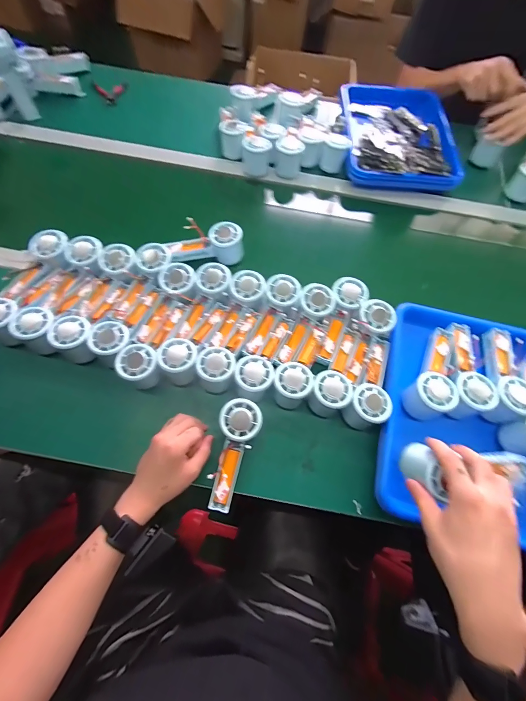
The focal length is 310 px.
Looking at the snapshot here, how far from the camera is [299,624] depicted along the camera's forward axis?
1.384 ft

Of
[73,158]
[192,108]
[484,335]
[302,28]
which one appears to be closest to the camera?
[484,335]

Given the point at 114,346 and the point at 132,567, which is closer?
the point at 132,567

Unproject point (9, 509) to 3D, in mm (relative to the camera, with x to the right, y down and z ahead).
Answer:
(-429, 269, 523)

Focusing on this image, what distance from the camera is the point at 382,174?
2.226 ft

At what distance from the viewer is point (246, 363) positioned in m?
0.47

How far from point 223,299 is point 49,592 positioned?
0.44m

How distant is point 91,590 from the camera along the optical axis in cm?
35.8

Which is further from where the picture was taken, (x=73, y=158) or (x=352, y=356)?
(x=73, y=158)

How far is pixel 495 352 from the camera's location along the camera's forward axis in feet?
1.66

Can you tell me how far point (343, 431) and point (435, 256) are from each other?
1.00m

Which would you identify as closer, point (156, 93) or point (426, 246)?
point (156, 93)

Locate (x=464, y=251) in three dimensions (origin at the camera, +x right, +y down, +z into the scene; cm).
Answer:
(72.6, -35.4, 111.4)

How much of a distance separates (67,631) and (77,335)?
1.171 feet

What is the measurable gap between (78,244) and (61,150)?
51.2 centimetres

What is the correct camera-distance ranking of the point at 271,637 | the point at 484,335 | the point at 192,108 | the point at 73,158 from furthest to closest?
1. the point at 192,108
2. the point at 73,158
3. the point at 484,335
4. the point at 271,637

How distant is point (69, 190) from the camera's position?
2.830ft

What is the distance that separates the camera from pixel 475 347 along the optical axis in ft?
1.69

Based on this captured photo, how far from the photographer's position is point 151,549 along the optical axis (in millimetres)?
401

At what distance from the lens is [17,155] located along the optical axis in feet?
2.48

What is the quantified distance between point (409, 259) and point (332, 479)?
1.06 m

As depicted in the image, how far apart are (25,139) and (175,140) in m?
0.42

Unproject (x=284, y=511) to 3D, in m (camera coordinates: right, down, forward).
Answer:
(0.038, 0.279, 0.538)
